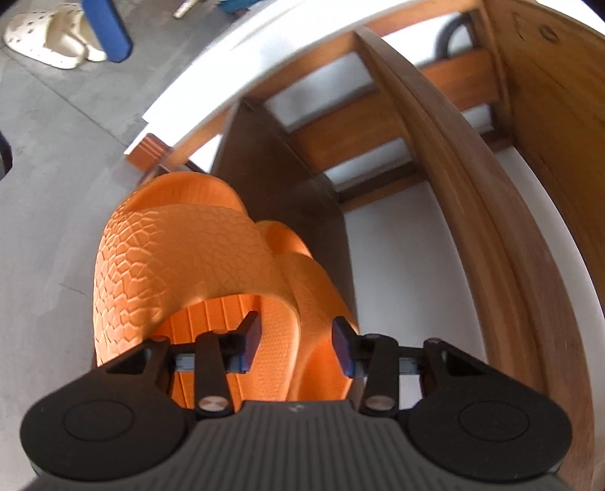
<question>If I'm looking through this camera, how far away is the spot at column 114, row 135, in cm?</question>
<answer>44.9 cm</answer>
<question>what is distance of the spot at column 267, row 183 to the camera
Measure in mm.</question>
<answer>333 mm</answer>
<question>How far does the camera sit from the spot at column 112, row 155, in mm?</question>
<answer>439 mm</answer>
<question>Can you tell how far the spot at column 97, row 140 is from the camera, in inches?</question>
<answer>16.2 in</answer>
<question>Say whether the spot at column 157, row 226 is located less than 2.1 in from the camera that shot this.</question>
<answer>no</answer>
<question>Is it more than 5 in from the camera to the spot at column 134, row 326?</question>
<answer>no</answer>
